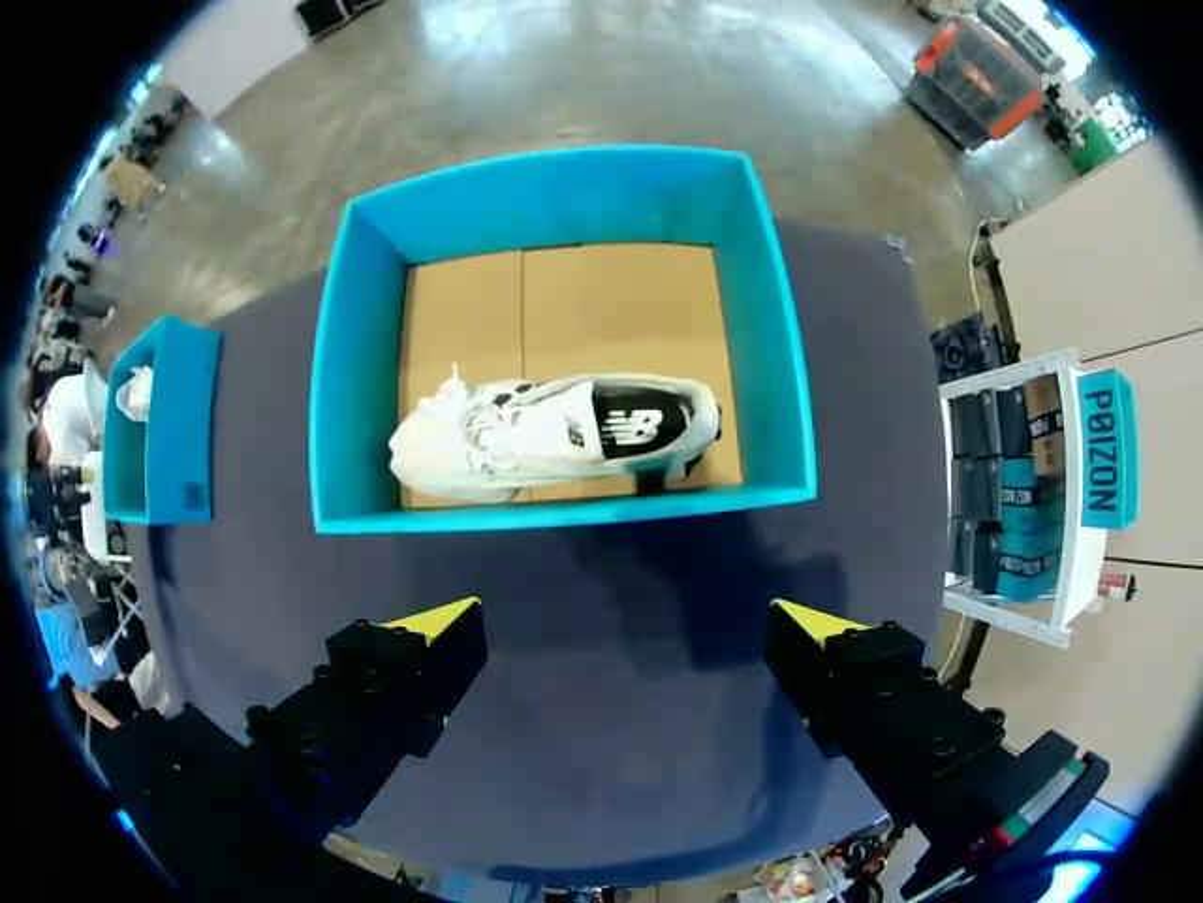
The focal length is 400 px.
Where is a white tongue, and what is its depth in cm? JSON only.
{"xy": [553, 427], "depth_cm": 27.2}
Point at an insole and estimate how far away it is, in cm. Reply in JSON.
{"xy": [641, 422], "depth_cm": 33.4}
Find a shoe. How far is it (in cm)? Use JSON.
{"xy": [482, 443], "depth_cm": 28.5}
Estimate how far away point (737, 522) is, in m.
0.39
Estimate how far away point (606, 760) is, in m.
0.37
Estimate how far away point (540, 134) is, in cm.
122.9
